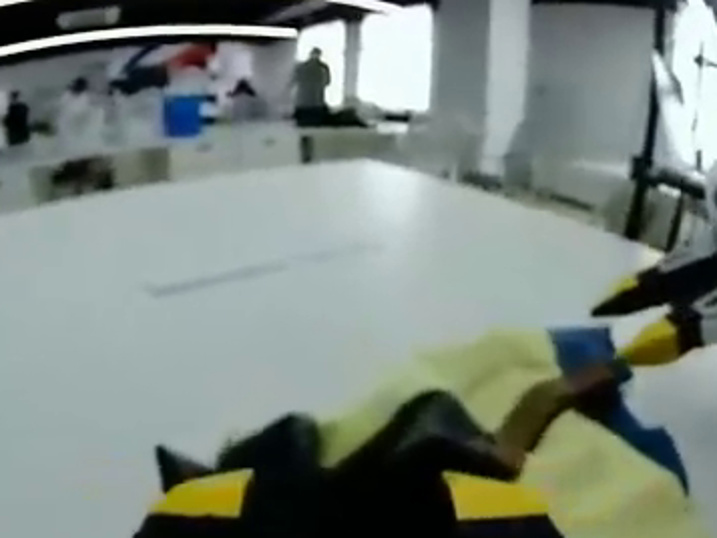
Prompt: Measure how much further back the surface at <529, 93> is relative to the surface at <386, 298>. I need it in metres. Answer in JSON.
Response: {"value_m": 4.12}

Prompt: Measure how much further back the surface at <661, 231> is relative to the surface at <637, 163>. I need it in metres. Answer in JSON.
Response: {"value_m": 0.79}

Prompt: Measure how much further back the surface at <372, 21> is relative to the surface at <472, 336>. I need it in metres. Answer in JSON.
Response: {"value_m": 5.08}

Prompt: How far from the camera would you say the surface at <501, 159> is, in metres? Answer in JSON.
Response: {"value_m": 3.90}

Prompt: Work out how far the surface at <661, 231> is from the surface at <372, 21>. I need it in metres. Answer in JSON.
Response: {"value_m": 5.23}

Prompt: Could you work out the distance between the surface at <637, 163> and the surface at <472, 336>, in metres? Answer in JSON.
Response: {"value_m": 0.79}

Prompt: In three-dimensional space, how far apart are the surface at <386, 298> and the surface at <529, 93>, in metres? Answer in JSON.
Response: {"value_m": 5.06}

